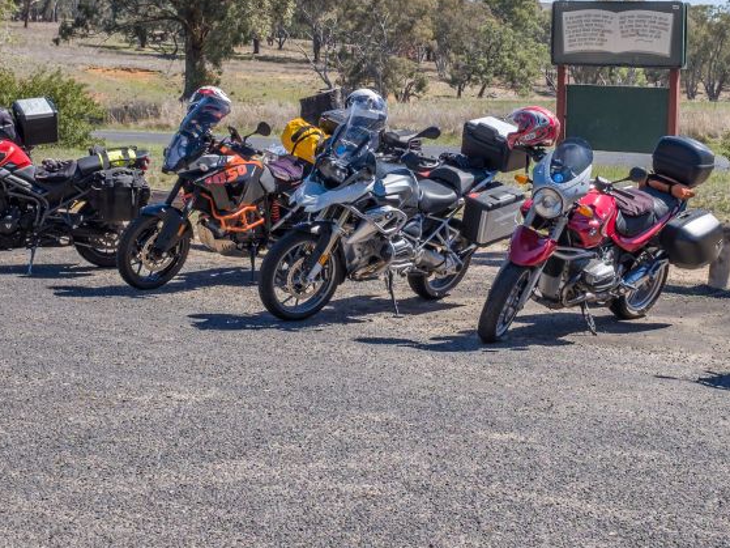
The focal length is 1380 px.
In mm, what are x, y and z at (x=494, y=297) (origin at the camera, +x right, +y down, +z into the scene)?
(809, 146, 8639)

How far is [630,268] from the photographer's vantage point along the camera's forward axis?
30.6 feet

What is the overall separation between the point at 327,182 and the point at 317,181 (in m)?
0.07

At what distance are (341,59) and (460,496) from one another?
190 ft

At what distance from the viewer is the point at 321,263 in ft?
30.3

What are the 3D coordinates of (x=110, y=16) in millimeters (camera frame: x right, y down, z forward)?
(-7758, -7841, 41983)

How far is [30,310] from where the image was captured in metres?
9.46

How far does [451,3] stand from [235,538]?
67.3 m

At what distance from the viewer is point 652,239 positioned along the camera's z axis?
9367 millimetres

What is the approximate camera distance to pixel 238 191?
406 inches

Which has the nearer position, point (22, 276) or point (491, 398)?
point (491, 398)

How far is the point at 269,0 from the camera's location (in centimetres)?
4043

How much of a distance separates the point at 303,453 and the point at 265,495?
1.93 feet

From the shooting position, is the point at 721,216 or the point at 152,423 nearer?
the point at 152,423

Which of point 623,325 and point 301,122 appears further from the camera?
point 301,122

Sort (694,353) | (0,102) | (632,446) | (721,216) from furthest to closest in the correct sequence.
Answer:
(0,102)
(721,216)
(694,353)
(632,446)

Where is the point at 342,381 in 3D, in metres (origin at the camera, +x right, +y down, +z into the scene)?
(-0.12, 0.58, 7.59)

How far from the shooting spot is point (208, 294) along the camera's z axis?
1027 cm

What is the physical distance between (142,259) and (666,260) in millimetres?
3789

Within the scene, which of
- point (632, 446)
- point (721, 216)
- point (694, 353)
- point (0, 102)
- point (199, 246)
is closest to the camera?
point (632, 446)

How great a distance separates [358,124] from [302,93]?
48981 millimetres

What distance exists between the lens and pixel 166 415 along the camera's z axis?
683 centimetres

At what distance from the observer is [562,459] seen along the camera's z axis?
618cm
